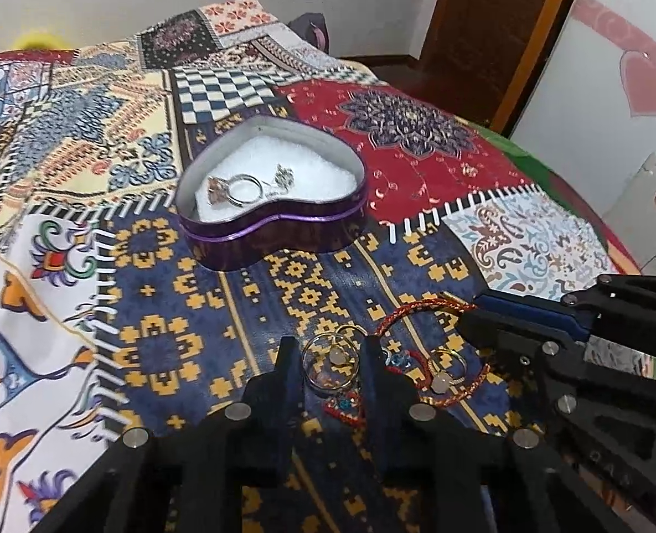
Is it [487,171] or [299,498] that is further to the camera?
[487,171]

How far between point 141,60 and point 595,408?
72.8cm

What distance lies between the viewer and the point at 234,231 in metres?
0.15

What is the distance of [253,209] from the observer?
0.15 meters

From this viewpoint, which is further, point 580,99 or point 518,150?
point 580,99

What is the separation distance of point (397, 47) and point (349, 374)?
2.21 meters

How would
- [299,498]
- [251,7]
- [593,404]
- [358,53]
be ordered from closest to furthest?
[593,404], [299,498], [251,7], [358,53]

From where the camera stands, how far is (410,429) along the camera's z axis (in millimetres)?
74

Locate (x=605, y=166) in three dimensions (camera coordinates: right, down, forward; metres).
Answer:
(0.854, -0.304, 0.754)

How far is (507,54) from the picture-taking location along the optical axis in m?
1.26

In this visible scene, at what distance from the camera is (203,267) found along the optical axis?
0.17 meters

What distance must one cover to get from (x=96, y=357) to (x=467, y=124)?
1.109ft

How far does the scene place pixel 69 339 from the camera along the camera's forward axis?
0.401 feet

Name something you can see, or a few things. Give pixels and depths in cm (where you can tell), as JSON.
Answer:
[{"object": "wooden door", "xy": [514, 5], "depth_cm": 107.6}, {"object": "purple heart-shaped tin", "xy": [276, 232], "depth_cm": 16.4}, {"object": "gold ring", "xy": [331, 365]}, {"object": "patchwork bedspread", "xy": [55, 293], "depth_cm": 13.5}]

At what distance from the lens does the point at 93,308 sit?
13.8 centimetres

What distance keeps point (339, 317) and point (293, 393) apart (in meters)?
0.06

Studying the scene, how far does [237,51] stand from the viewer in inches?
19.07

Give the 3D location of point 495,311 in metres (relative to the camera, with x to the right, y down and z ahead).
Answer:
(0.077, 0.021, 0.142)
